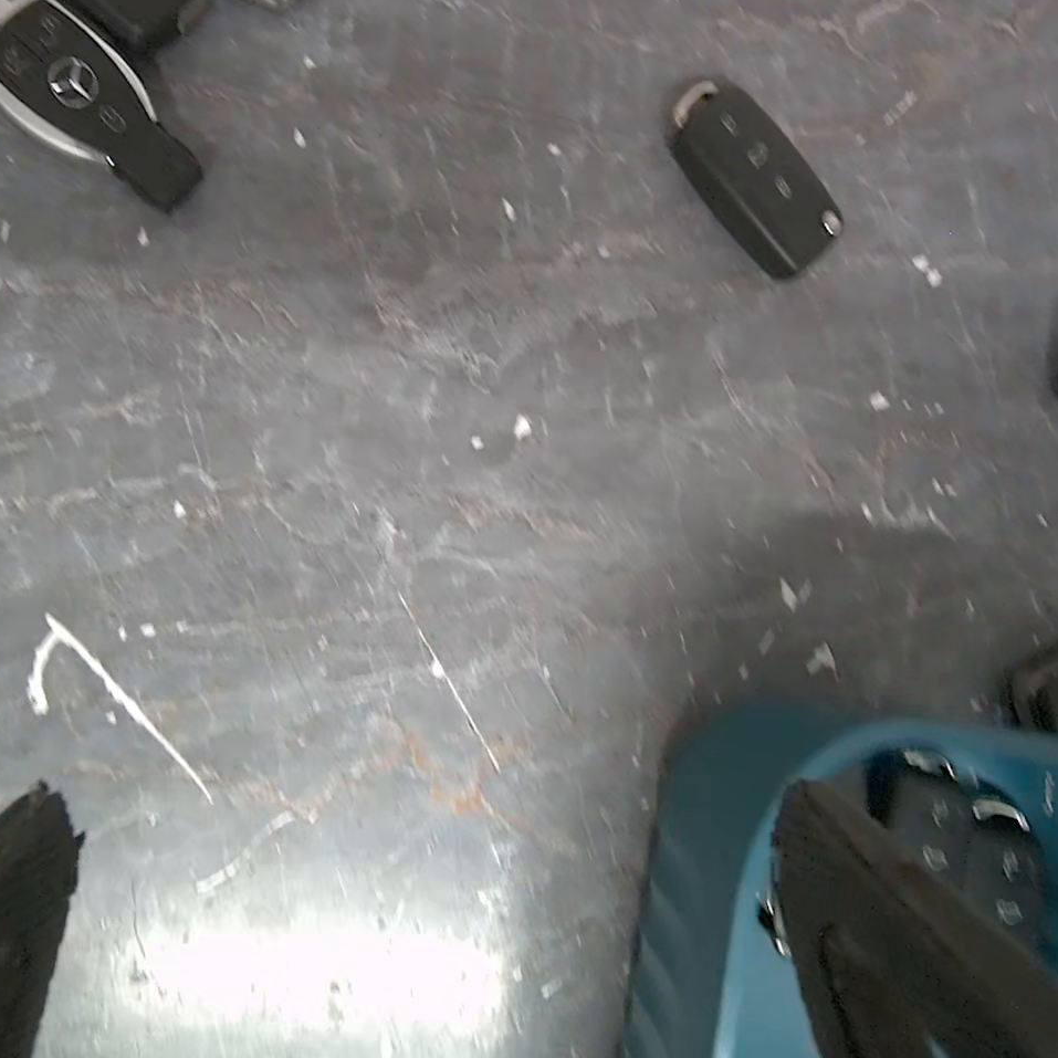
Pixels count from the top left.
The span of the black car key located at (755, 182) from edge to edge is three centimetres.
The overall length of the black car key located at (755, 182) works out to seven centimetres.
